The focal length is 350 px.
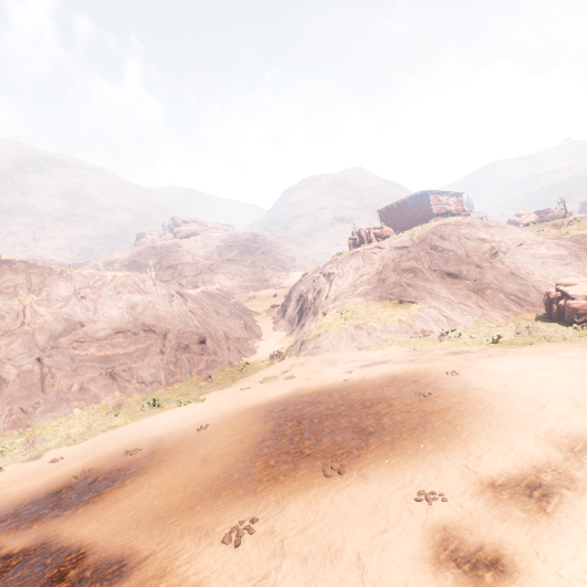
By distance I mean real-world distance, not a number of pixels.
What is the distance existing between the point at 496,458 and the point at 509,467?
372 millimetres

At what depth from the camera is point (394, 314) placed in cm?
2356

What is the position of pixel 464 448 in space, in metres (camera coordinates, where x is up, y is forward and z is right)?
(-3.49, 8.20, 3.87)

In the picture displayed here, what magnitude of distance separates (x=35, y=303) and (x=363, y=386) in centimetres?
2517

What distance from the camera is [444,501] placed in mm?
6412

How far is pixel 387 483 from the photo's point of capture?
7.40 metres

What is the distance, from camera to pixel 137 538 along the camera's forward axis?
7.44m

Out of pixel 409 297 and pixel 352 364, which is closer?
pixel 352 364

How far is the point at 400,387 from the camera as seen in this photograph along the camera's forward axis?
541 inches

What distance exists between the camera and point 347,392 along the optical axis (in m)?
14.6

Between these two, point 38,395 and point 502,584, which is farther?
point 38,395

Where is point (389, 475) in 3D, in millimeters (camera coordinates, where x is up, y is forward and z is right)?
(-3882, 7725, 2047)

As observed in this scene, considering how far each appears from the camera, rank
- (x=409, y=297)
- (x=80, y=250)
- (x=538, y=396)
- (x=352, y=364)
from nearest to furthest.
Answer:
(x=538, y=396) → (x=352, y=364) → (x=409, y=297) → (x=80, y=250)

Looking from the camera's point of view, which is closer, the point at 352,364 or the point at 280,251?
the point at 352,364

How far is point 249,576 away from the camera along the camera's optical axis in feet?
18.8

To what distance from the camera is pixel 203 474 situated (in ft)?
32.2

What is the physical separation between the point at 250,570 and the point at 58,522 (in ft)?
20.1

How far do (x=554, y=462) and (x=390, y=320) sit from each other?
52.9 ft

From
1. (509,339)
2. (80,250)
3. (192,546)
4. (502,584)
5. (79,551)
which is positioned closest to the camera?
(502,584)

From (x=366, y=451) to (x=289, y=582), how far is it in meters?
4.13

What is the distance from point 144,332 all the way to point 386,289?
18.6 m

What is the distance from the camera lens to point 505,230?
95.3 feet

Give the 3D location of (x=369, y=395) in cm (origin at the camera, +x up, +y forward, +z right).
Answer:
(-384, 1359, 288)
